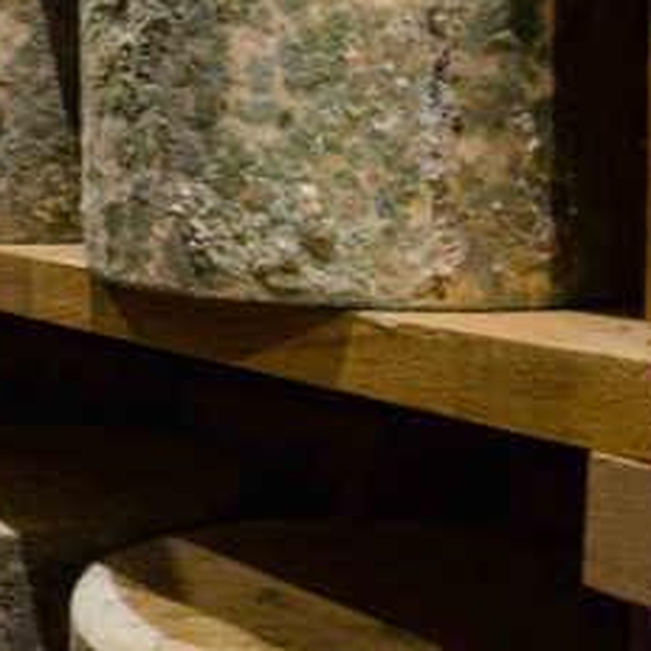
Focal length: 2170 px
estimated 3D distance, the cylindrical cheese located at [370, 60] to the wooden support bracket located at [641, 531]: 0.3 m
which nearer the surface at [207, 38] vs the surface at [60, 156]: the surface at [207, 38]
estimated depth of the cylindrical cheese located at [370, 60]: 1.3 m
range the surface at [60, 156] to the surface at [567, 362]: 0.6 m
